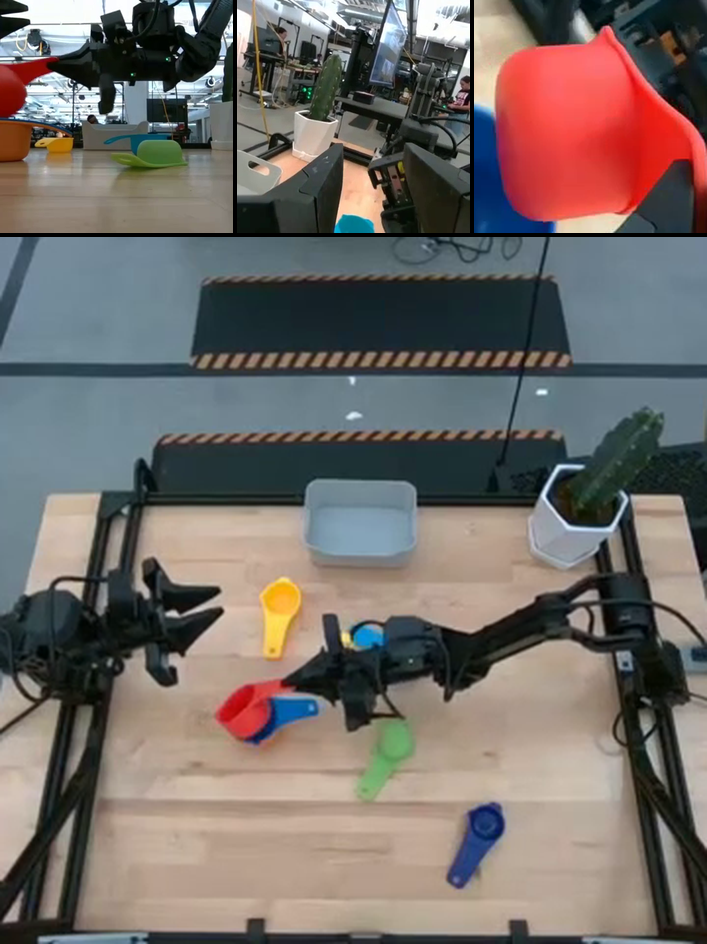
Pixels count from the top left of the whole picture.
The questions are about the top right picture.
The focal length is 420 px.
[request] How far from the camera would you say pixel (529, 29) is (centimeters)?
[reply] Roughly 43.6 cm from the viewpoint.
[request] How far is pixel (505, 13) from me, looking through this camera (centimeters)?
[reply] Looks like 41.7 cm.
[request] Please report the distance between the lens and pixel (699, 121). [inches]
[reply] Its depth is about 15.7 in.
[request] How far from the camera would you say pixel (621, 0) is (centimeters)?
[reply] 263.5 cm.
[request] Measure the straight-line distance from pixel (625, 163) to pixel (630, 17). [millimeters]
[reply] Around 2582 mm, point to point.
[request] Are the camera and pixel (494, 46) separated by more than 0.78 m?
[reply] Nope
